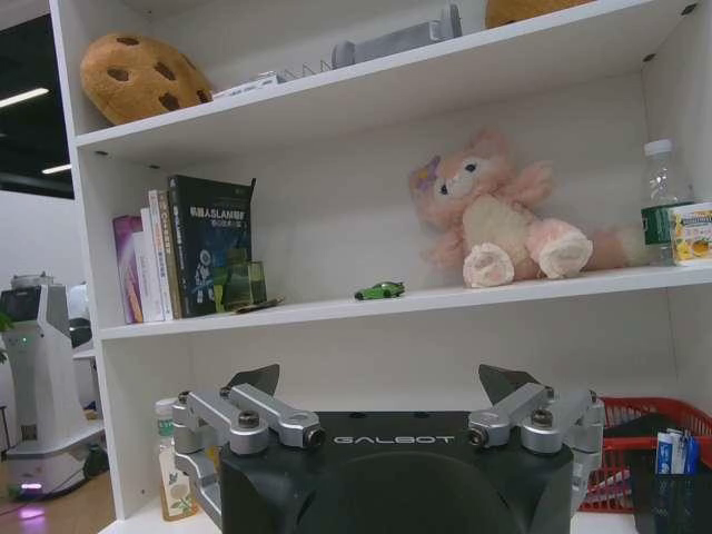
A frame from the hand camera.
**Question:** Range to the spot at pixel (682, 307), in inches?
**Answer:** About 26.9 in

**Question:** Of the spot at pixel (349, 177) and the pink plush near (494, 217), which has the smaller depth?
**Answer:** The pink plush near (494, 217)

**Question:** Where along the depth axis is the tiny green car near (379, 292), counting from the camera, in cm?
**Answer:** About 67.7 cm

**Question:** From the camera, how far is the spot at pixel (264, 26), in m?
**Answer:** About 0.920 m

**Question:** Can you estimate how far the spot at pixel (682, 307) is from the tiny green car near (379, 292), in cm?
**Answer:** About 48.1 cm

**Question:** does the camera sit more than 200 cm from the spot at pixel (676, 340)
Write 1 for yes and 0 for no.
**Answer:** 0

